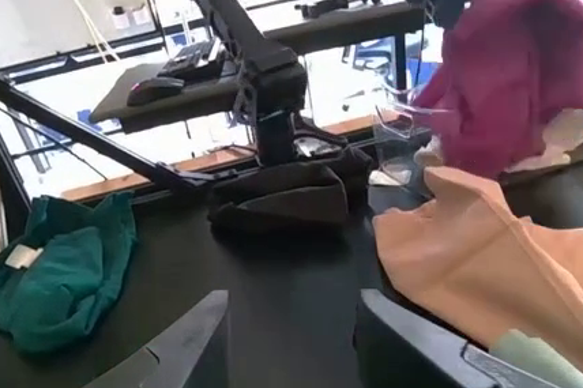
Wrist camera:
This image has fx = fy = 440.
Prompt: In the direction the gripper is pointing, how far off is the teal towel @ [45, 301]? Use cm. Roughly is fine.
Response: Approx. 25 centimetres

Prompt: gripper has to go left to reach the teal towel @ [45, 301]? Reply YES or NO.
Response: YES

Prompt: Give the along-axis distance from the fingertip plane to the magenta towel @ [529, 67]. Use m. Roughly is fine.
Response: Approx. 0.35 metres

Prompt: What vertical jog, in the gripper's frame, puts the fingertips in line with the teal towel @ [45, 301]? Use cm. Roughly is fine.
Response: Down: 14 centimetres

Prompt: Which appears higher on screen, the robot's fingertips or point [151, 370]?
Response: The robot's fingertips

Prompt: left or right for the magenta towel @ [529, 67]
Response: Right

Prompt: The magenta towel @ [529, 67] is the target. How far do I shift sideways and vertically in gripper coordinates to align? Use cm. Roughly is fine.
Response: Right: 25 centimetres and up: 6 centimetres

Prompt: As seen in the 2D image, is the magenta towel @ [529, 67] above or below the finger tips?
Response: Above

